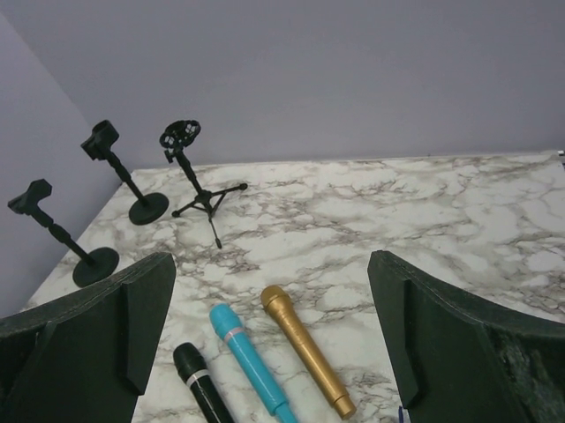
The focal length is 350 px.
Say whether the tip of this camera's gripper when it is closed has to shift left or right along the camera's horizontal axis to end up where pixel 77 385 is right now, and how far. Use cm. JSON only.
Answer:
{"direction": "left", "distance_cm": 4.2}

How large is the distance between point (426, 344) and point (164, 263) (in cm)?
9.7

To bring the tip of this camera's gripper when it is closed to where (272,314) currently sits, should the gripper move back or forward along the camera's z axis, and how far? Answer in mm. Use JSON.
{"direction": "forward", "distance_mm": 424}

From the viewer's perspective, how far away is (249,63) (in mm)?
743

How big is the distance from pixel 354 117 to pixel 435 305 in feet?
2.426

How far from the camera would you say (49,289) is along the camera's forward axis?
0.804m

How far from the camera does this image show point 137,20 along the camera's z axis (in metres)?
0.734

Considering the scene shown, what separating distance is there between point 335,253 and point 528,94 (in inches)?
18.58

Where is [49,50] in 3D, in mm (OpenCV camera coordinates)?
(-582, -403, 848)

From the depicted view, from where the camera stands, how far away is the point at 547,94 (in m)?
0.637

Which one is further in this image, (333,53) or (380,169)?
(380,169)

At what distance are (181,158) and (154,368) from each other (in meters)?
0.402

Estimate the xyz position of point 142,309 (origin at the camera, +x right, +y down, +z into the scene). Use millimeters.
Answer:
(-47, 32, 115)

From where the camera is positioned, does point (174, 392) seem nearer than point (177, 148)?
Yes

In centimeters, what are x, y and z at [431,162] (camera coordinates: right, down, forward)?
(32.6, -11.4, 77.0)

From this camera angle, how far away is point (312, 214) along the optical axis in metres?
0.752

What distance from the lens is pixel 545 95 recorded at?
638mm

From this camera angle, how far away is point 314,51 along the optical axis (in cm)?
68.9

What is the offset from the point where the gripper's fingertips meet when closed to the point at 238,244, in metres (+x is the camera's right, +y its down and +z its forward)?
(-0.093, 0.047, 0.597)

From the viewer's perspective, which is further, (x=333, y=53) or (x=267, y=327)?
(x=333, y=53)

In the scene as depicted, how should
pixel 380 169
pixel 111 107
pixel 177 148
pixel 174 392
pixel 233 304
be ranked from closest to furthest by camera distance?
1. pixel 174 392
2. pixel 233 304
3. pixel 177 148
4. pixel 380 169
5. pixel 111 107

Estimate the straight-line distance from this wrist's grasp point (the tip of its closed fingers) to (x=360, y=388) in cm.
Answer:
42.6

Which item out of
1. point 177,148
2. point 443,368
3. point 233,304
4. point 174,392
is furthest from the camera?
point 177,148

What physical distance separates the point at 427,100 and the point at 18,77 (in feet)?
3.093

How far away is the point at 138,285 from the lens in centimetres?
11.2

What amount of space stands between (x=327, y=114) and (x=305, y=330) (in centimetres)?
48.0

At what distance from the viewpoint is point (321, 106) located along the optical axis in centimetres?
77.5
